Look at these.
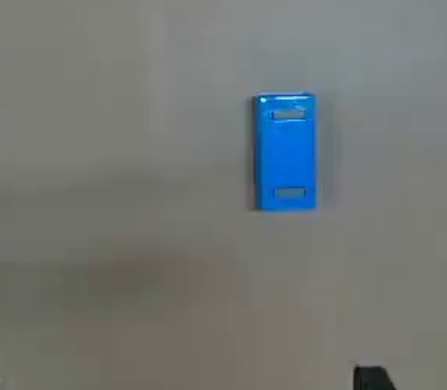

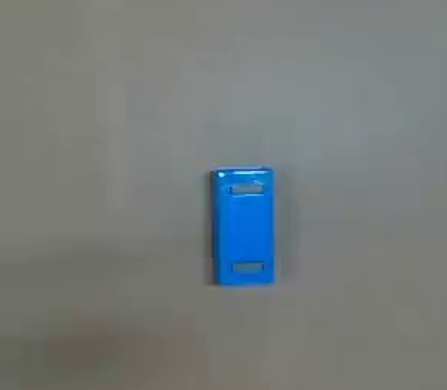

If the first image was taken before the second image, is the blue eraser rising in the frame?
No
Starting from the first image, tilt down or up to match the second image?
Up
